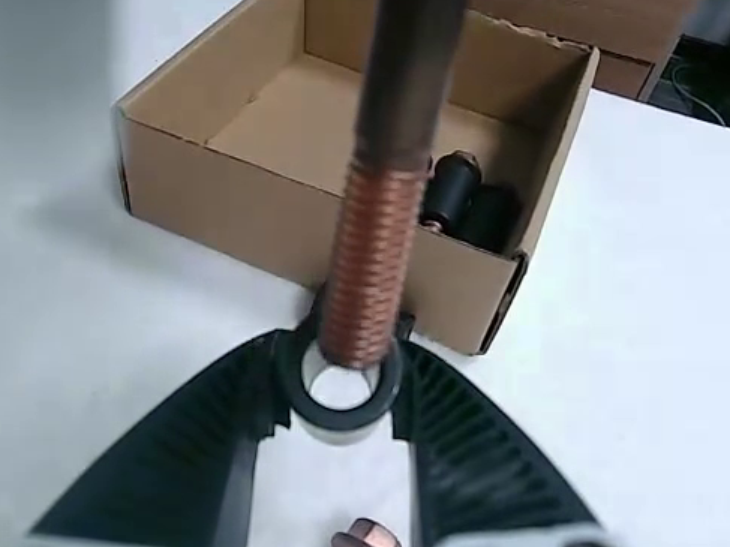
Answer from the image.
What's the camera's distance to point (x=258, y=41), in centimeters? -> Point (x=258, y=41) sits about 38.6 centimeters away.
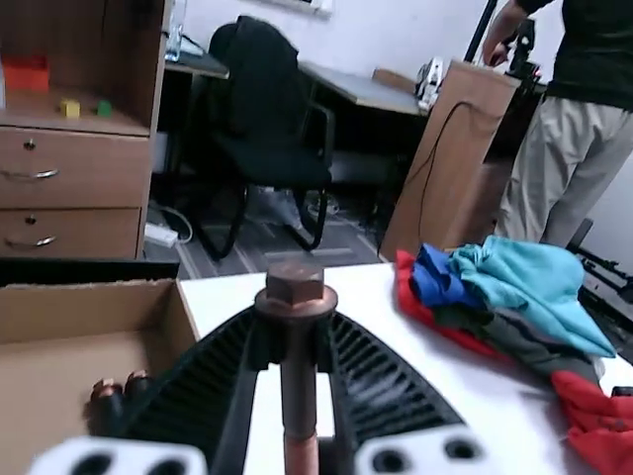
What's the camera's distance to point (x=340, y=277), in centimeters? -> Point (x=340, y=277) sits about 56.1 centimeters away.
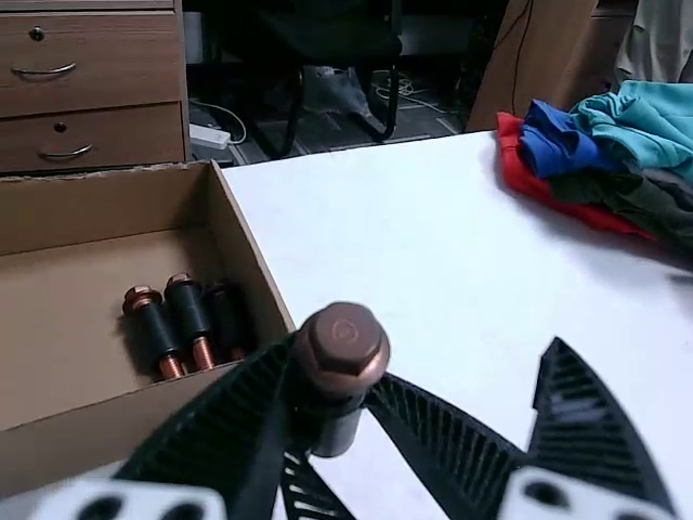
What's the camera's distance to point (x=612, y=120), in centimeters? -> Point (x=612, y=120) sits about 39.9 centimeters away.
